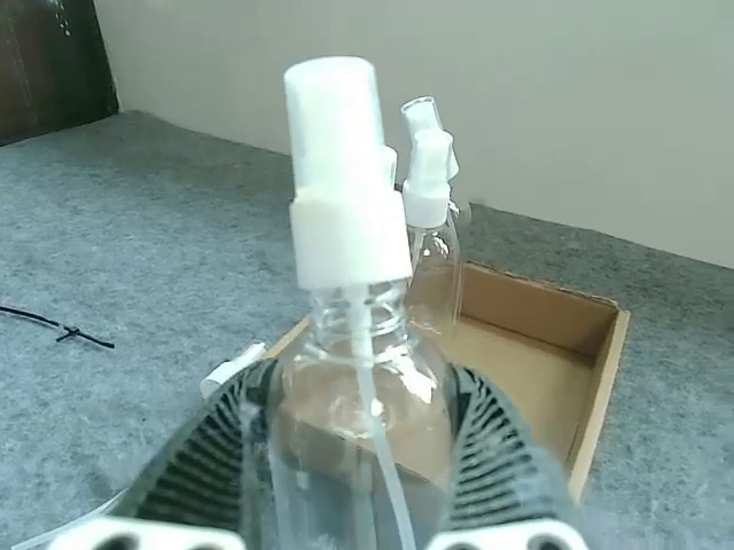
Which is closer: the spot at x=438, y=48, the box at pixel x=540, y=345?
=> the box at pixel x=540, y=345
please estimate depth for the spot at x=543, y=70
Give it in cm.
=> around 40.7 cm
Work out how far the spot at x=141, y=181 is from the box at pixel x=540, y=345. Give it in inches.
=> around 16.2 in
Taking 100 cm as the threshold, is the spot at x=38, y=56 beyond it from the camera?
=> no
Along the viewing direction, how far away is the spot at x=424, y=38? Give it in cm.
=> around 44.3 cm
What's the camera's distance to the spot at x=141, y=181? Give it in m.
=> around 0.516 m
